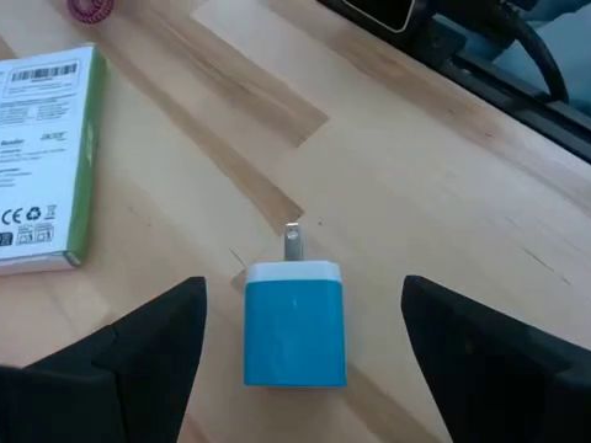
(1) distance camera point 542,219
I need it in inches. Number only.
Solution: 6.8
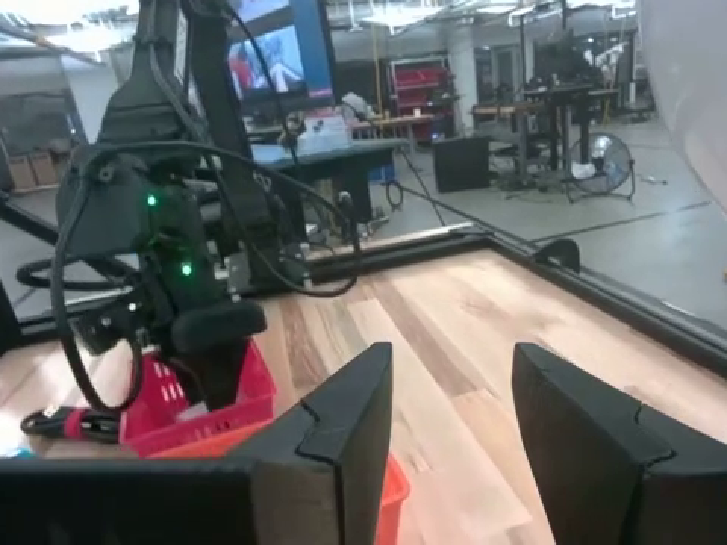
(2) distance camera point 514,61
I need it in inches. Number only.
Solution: 159.3
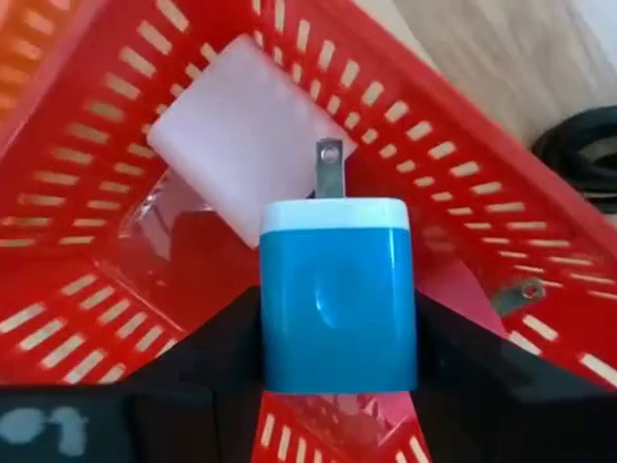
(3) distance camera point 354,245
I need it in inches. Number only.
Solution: 3.3
